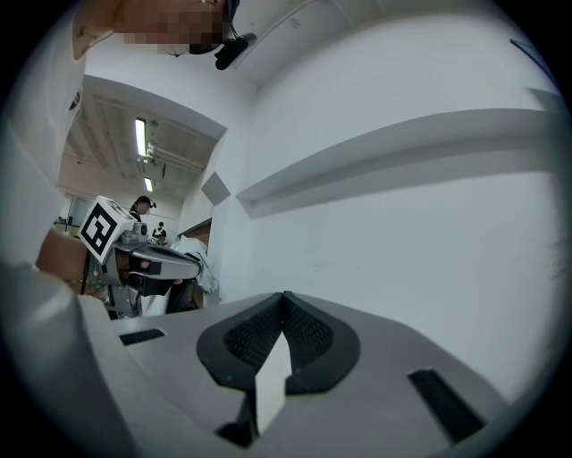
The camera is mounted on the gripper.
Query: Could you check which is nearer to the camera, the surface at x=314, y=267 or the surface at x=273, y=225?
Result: the surface at x=314, y=267
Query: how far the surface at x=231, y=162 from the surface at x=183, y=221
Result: roughly 3415 mm
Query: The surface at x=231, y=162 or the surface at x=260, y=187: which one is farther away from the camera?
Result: the surface at x=231, y=162
